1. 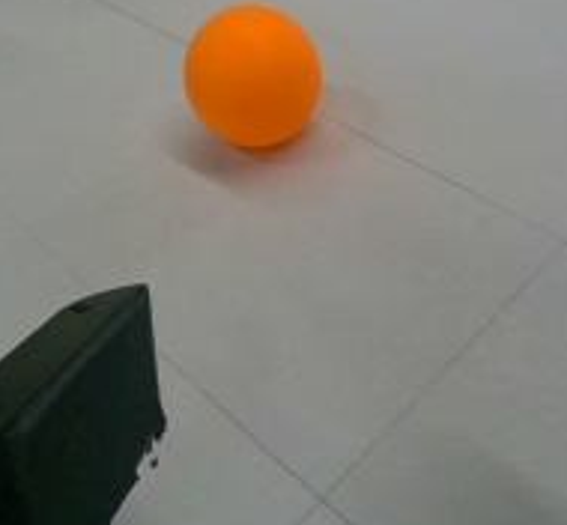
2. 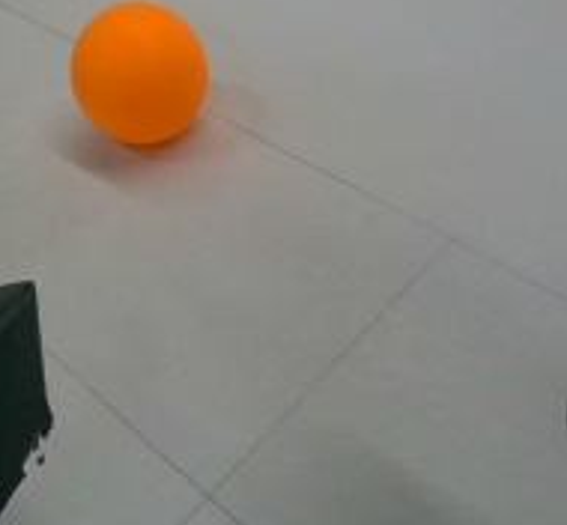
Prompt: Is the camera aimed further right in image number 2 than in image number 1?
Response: Yes

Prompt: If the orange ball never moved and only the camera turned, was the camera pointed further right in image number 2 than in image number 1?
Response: Yes

